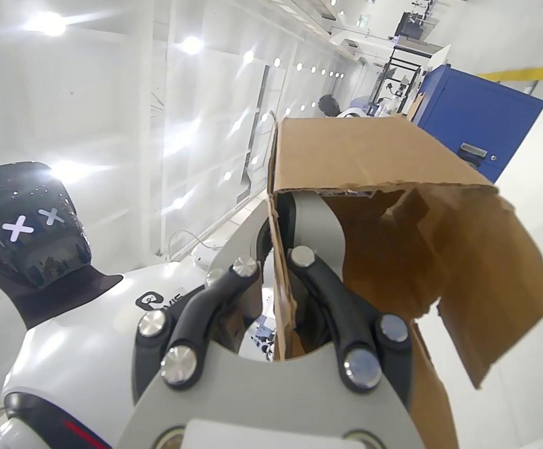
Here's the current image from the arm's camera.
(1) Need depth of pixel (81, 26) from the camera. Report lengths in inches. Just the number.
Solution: 107.7
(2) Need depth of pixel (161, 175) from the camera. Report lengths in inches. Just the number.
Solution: 180.4
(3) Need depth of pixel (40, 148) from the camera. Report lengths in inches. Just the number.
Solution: 118.0
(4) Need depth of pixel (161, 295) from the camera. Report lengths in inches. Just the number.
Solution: 14.7
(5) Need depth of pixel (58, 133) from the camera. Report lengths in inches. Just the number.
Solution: 121.5
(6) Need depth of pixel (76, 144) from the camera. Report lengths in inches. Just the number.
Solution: 130.2
